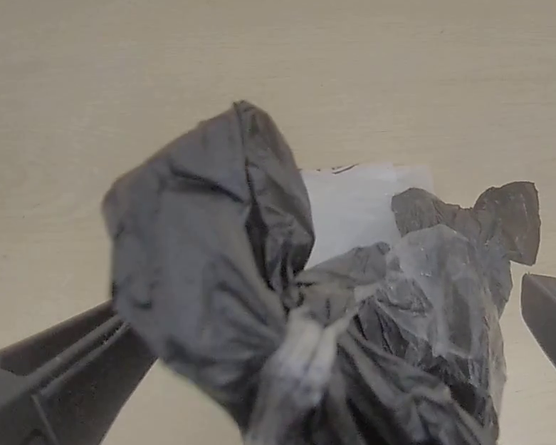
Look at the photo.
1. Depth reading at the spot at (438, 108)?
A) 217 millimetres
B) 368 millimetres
A
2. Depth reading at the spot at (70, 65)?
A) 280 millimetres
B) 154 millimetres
A
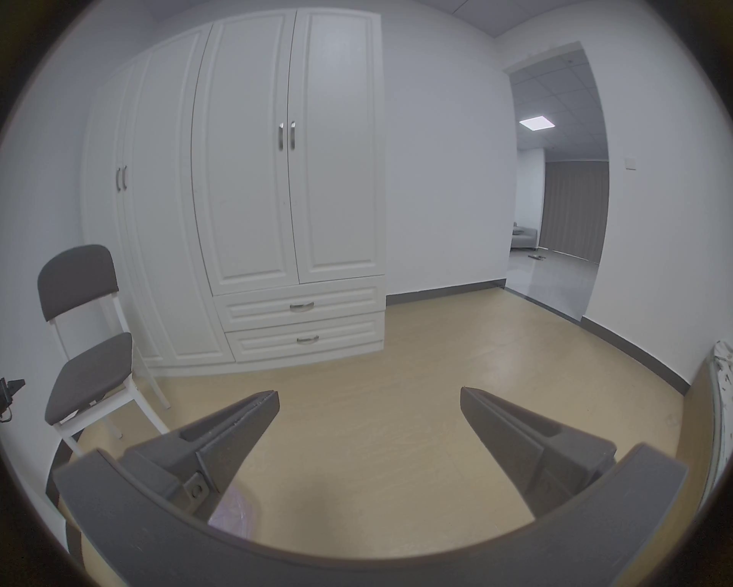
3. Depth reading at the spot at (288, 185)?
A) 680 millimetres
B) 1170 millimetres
A
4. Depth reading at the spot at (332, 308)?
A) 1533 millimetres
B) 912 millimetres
B
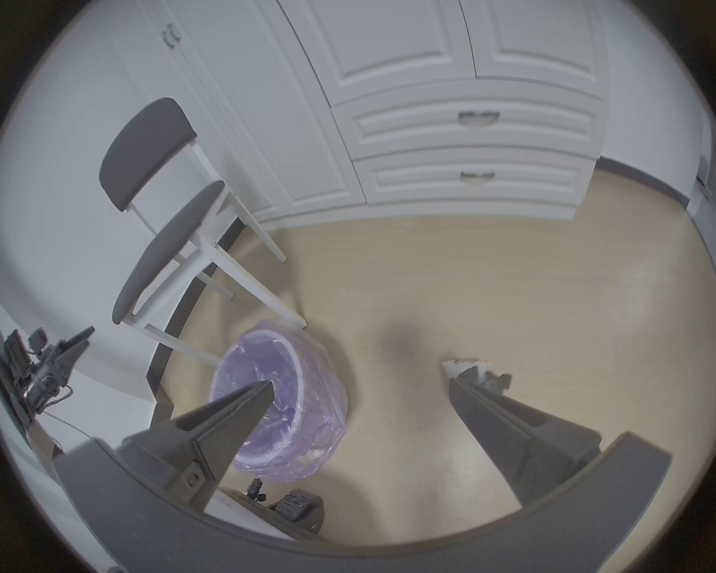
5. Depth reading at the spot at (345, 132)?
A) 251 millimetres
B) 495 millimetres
B
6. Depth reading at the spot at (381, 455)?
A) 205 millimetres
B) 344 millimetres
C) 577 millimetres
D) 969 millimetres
B
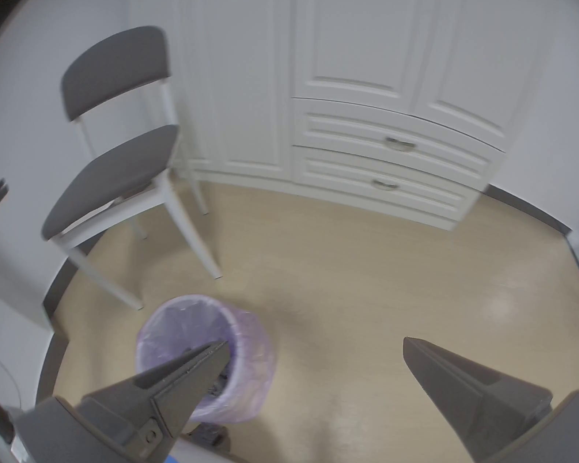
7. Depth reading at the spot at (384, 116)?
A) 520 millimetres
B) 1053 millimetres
A
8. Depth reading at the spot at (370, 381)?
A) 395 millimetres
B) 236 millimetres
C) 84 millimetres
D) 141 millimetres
A
